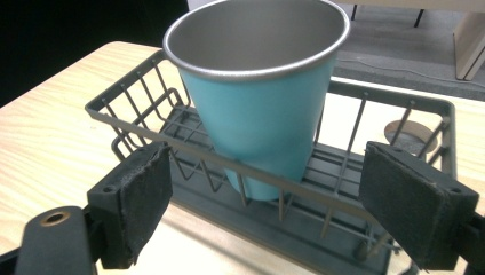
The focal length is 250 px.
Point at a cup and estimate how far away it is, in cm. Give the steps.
Location: (256, 115)
Edges: (163, 45), (324, 95)
Size in pixels = √((324 − 163)² + (95 − 45)²) = 169 px
Physical size ≈ 7.7 cm
Distance = focal length × physical size ÷ size in pixels = 250 × 7.7 ÷ 169 = 11.4 cm
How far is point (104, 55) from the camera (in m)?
0.464
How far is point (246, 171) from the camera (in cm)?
13.3
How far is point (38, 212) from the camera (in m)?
0.248
